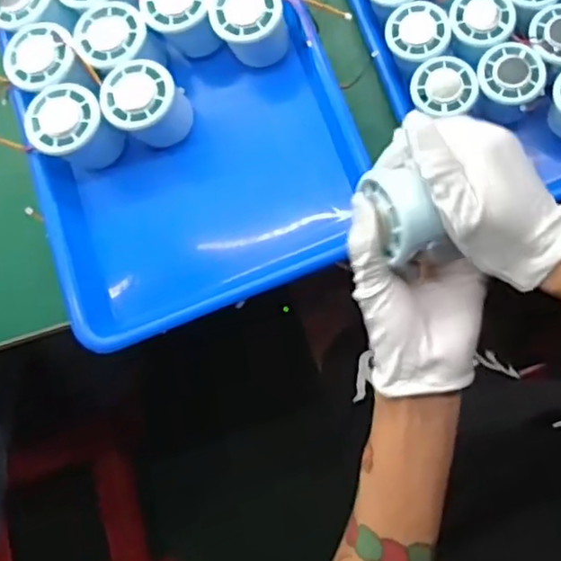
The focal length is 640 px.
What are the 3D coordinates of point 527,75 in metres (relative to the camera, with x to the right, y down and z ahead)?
(0.208, -0.173, 0.497)

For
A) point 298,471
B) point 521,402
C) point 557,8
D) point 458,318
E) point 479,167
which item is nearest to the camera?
point 479,167

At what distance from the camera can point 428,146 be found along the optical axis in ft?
1.097

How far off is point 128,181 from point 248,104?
12.1 centimetres

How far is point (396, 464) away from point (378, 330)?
0.272 ft

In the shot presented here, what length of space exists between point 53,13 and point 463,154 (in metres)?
0.377

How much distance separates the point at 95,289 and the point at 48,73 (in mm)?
173

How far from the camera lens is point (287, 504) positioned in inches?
39.44

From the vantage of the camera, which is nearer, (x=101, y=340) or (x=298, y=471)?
(x=101, y=340)

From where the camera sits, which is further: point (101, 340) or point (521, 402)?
point (521, 402)

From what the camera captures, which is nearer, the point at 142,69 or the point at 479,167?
the point at 479,167

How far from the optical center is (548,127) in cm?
55.0

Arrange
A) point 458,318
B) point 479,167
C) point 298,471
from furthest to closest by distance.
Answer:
point 298,471 → point 458,318 → point 479,167

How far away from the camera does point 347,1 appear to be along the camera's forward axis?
582 mm

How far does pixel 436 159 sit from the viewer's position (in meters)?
0.332

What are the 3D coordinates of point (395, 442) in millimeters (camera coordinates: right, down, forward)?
(72, 97, 402)

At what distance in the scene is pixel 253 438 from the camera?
1010 mm

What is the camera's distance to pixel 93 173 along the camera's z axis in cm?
56.4

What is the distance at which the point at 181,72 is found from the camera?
0.568m

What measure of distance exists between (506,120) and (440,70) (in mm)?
82

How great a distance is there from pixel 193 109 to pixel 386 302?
28.5 centimetres

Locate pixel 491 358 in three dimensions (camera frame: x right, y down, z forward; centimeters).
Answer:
(23.3, 8.5, 69.4)

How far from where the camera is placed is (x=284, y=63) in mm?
545
